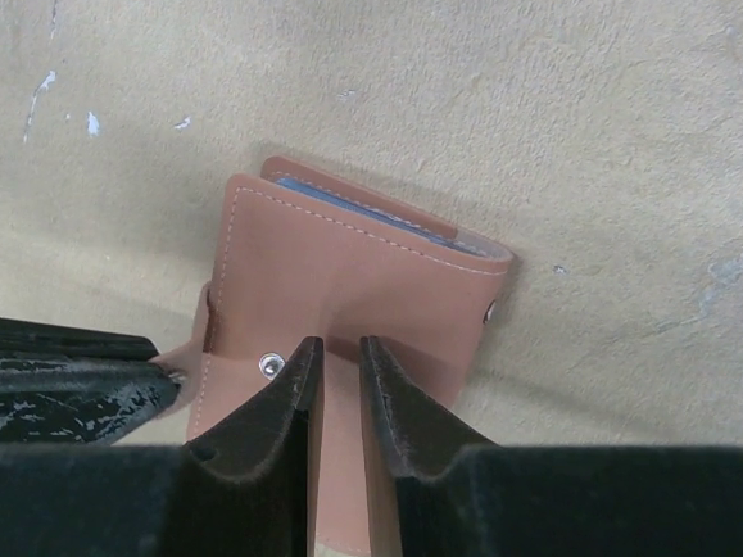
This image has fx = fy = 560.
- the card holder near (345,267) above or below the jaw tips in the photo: Above.
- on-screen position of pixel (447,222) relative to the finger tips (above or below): Above.
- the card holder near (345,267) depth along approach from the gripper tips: 0.7 in.
